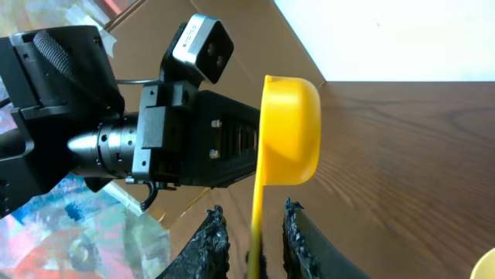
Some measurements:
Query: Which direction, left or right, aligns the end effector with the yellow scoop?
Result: right
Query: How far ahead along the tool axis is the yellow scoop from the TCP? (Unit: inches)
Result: 1.3 inches
